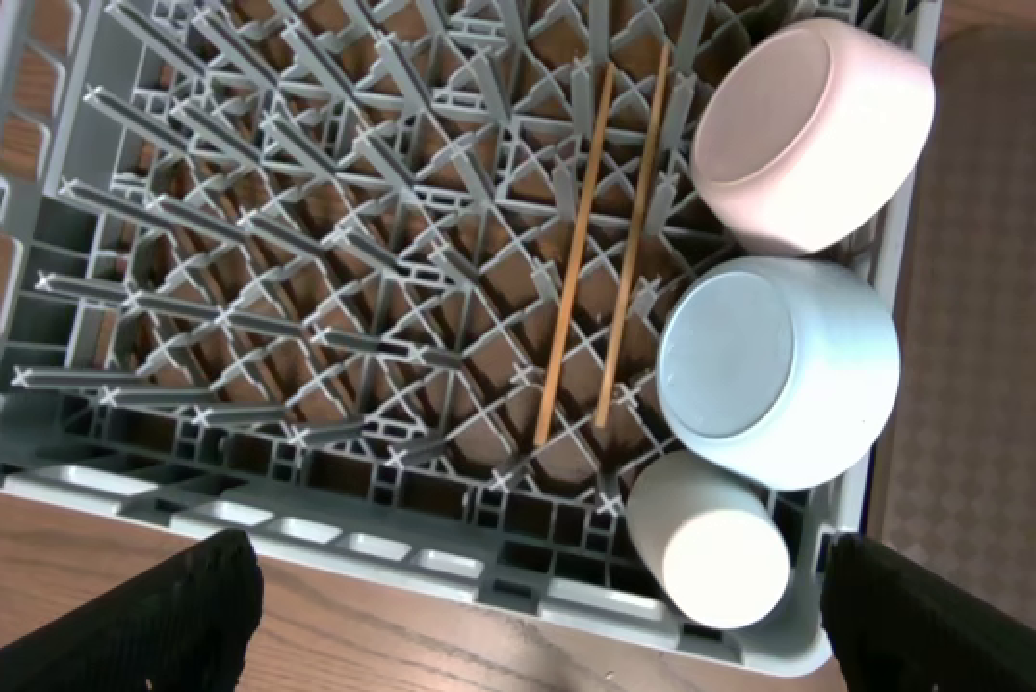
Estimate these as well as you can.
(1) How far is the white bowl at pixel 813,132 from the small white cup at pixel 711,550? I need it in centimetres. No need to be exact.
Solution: 19
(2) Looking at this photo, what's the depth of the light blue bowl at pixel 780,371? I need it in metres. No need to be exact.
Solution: 0.27
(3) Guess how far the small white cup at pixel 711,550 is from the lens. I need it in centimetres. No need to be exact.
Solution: 28
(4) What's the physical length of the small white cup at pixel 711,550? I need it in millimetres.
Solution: 97
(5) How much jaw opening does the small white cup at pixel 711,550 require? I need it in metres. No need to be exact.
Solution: 0.06
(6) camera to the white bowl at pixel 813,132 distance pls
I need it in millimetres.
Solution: 272
